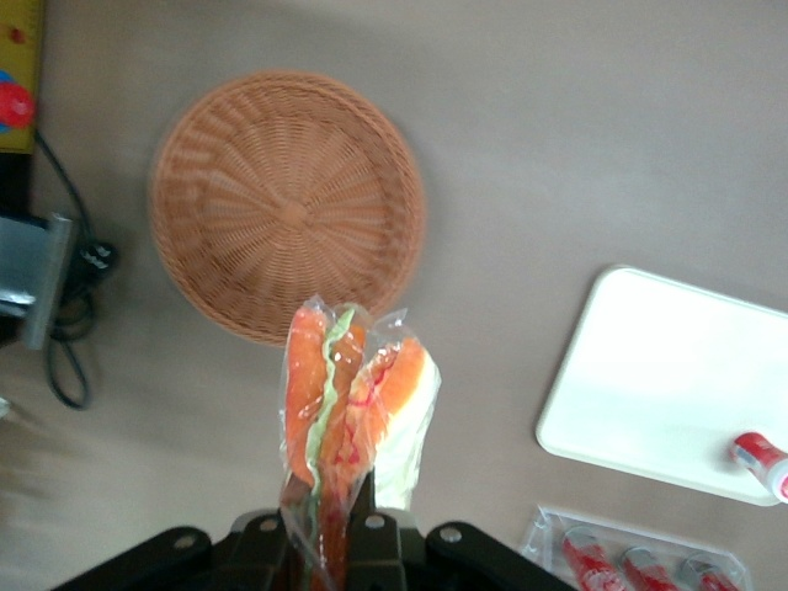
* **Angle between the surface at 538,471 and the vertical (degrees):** 90
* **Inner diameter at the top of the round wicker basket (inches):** 10.7
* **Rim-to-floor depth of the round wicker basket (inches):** 1.7
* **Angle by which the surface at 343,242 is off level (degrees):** 0
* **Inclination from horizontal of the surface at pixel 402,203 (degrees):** 53
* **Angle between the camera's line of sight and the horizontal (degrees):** 76
